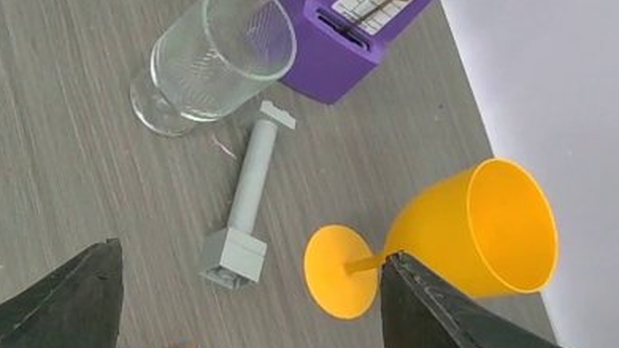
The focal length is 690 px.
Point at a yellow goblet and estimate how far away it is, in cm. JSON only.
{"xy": [456, 234], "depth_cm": 40.1}
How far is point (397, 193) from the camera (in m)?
0.61
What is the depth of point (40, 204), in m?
0.42
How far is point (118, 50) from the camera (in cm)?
48.9
